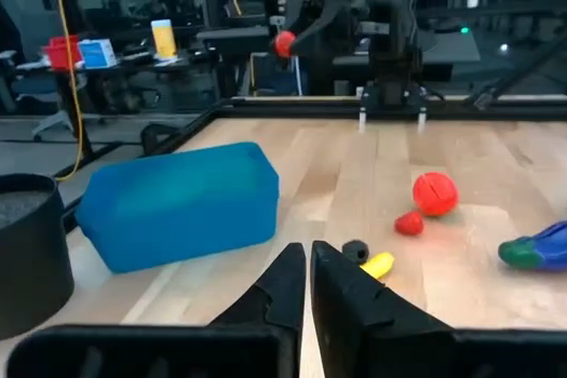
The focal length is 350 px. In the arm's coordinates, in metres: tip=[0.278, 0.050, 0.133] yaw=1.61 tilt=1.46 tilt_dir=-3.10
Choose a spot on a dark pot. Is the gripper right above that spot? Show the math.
Dark pot: pixel (0, 281)
Going straight down, the gripper lands: below the picture
Gap right in the picture: about -0.211 m
Gap up in the picture: about 0.102 m
Picture right, in the arm's axes = (cos(yaw), sin(yaw)) = (cos(1.61), sin(1.61)) = (-0.039, 0.999)
Picture up, in the arm's axes = (-sin(yaw), cos(yaw)) = (-0.999, -0.039)
Move = gap right * picture right + gap up * picture up = -0.211 * (-0.039, 0.999) + 0.102 * (-0.999, -0.039) = (-0.094, -0.215) m
Goal = tip + move = (0.278, 0.050) + (-0.094, -0.215) = (0.184, -0.165) m
Distance to move = sqrt((-0.094)^2 + (-0.215)^2) = 0.235 m
Lined up (within 0.02 m)? 0.235 >= 0.02, so no
